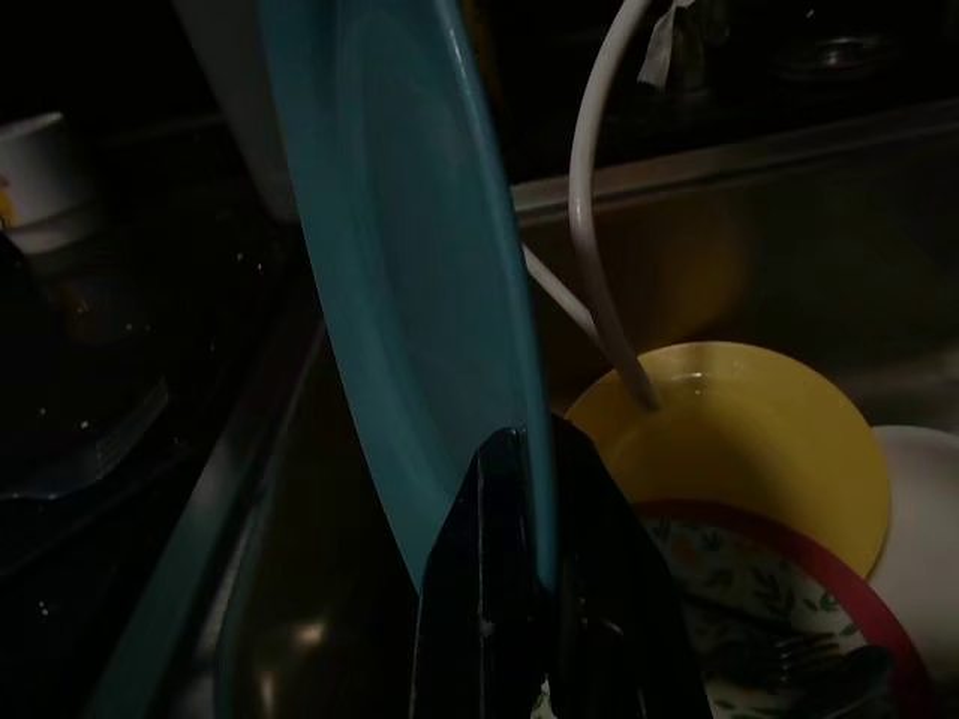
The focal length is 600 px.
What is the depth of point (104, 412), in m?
0.25
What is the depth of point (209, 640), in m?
0.18
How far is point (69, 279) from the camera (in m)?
0.39
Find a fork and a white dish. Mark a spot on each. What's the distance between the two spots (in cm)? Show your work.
Fork: pixel (770, 662), depth ≈ 28.2 cm
White dish: pixel (914, 577), depth ≈ 30.0 cm
Difference across the image ≈ 8.8 cm
Depth difference = 30.0 - 28.2 = 1.8 cm
Total distance = √(difference across the image² + depth difference²) = √(8.8² + 1.8²) = 9.0 cm
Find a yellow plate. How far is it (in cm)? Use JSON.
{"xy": [754, 433], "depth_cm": 37.7}
